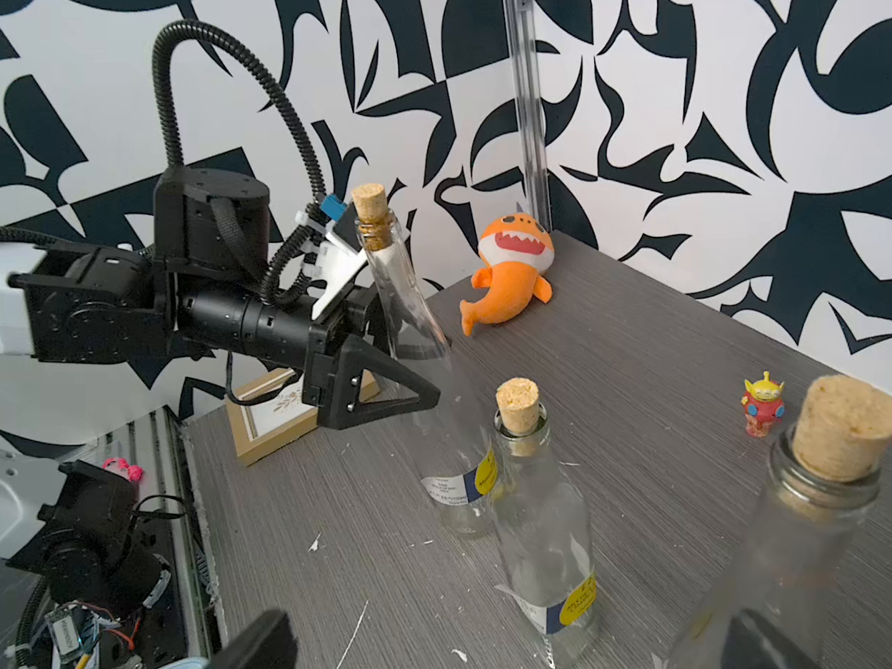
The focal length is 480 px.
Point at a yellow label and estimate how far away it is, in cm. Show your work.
Pixel: (577, 602)
Endpoints: (560, 621), (596, 584)
Apparent span = sqrt((596 - 560)^2 + (621 - 584)^2) = 52 px
Physical span ≈ 3.5 cm
Distance = focal length * physical span / apparent span = 480 * 3.5 / 52 = 32.3 cm
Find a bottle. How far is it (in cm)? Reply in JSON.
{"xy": [773, 587], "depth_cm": 16.6}
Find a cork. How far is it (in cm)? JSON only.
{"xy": [849, 427], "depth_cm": 12.3}
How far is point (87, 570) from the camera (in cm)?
42.4
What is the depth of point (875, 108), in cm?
47.2
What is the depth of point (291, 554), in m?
0.518
